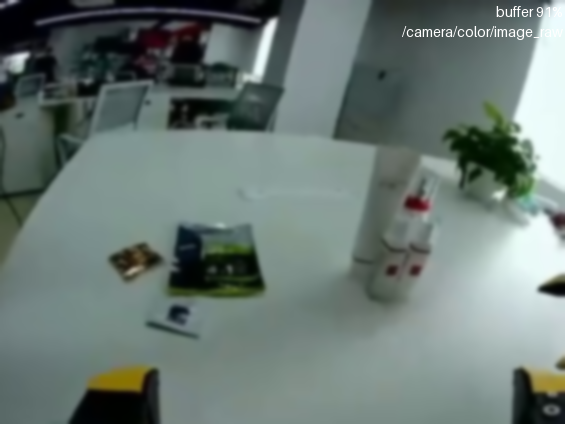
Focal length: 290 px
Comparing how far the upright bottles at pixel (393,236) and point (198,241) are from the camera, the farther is point (198,241).
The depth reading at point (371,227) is 35.0 cm.
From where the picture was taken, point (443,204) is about 76.2 cm away.
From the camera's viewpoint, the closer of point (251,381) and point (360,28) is point (251,381).
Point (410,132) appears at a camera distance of 290.8 cm.
